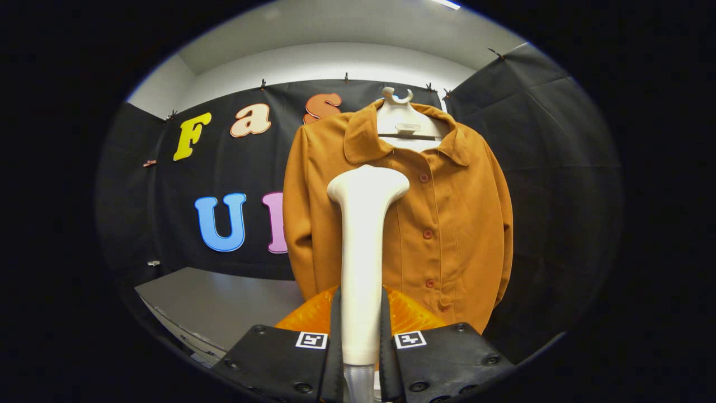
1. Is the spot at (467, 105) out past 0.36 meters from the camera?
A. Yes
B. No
A
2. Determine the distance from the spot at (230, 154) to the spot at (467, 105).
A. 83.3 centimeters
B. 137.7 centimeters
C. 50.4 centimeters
B
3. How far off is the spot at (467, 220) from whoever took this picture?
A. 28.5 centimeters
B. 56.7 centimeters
A
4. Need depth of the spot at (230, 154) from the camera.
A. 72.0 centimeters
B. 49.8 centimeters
A
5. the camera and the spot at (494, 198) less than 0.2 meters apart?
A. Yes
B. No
B
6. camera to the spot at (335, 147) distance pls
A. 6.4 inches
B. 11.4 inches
B
